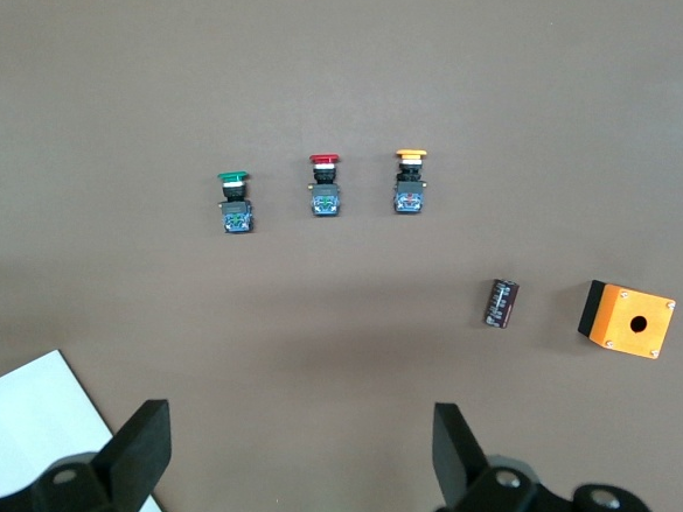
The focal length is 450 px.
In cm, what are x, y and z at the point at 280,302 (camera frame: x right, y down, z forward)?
(-8.5, 6.5, 63.3)

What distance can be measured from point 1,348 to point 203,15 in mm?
555

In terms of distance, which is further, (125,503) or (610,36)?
(610,36)

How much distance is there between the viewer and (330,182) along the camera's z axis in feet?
1.92

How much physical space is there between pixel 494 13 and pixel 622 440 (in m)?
0.62

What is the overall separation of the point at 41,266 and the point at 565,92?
29.75 inches

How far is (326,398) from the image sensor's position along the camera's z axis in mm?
653

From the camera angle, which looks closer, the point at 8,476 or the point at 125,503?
the point at 125,503

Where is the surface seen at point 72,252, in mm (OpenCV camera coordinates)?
(-379, -5, 628)

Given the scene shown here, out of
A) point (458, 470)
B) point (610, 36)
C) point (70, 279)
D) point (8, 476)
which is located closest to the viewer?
point (458, 470)

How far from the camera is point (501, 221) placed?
0.61 meters

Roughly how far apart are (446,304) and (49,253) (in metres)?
0.56

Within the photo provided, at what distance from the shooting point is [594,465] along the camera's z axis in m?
0.66

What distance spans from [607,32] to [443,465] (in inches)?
25.26

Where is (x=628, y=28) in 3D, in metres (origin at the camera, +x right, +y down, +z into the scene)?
(0.366, -0.291, 0.572)

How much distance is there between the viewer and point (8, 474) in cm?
49.3

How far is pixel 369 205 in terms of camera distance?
0.61m

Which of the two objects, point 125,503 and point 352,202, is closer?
point 125,503

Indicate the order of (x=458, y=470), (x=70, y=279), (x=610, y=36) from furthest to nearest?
(x=70, y=279) > (x=610, y=36) > (x=458, y=470)

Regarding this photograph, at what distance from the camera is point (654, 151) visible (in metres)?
0.59

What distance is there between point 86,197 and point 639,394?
0.82 m

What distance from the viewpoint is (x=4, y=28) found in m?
0.58

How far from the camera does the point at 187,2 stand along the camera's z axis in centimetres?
57.7
